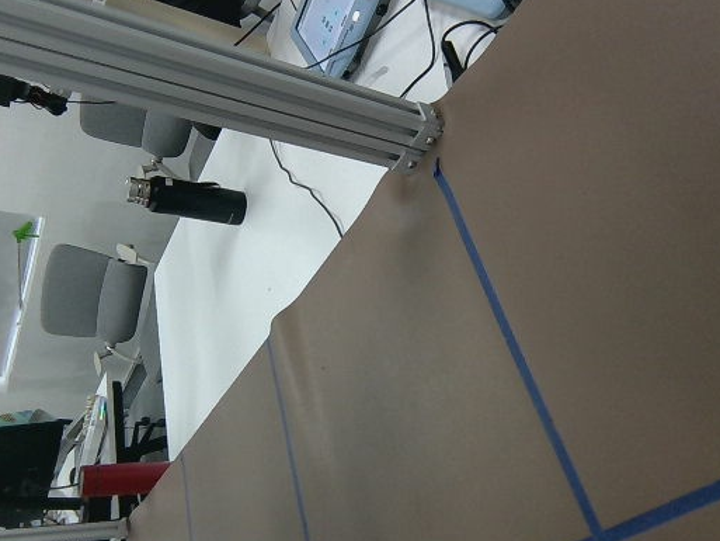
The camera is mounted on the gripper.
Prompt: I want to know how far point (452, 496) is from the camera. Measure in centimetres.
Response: 55.6 centimeters

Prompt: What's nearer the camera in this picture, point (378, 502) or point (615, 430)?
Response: point (615, 430)

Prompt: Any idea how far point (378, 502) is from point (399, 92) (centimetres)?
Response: 53.0 centimeters

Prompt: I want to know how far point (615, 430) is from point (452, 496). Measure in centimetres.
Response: 17.8 centimeters

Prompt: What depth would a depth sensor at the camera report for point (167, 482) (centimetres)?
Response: 122.5 centimeters

